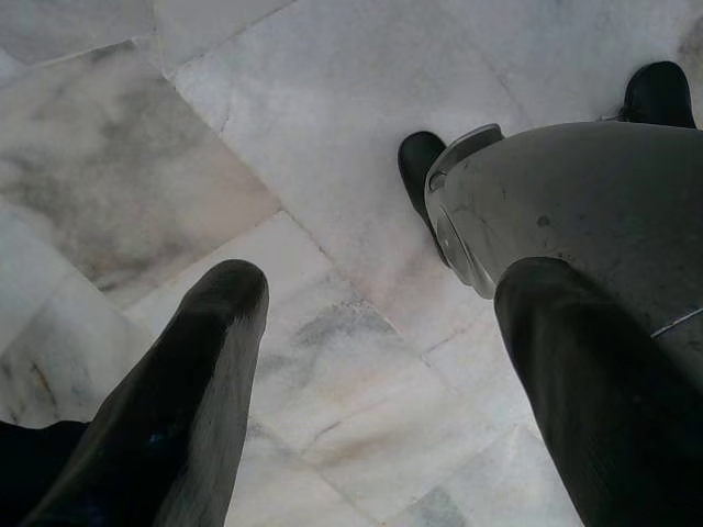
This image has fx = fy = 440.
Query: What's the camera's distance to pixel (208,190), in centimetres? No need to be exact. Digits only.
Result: 58
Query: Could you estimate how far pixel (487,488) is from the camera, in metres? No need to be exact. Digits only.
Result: 0.71
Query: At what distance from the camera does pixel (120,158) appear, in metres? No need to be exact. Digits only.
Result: 0.57
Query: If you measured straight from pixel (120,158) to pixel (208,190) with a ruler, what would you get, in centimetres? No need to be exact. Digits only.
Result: 12
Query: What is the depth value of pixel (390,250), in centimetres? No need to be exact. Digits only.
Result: 60
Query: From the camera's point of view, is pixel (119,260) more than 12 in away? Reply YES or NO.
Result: YES
